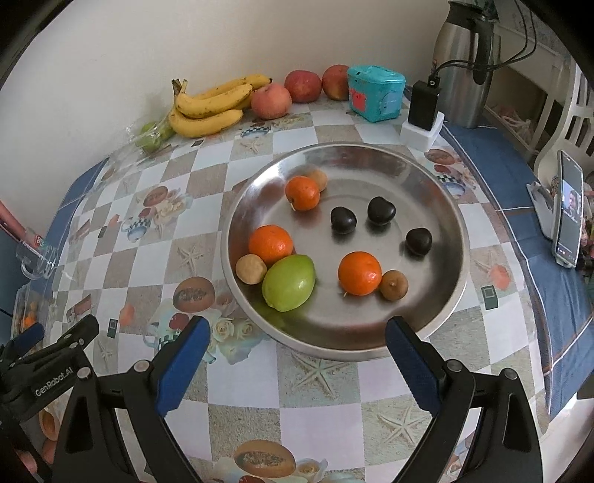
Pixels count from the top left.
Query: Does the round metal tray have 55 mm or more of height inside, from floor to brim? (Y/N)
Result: N
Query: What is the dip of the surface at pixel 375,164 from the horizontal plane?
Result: 54°
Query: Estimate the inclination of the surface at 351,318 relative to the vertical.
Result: 87°
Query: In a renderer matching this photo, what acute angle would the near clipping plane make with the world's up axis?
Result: 58°
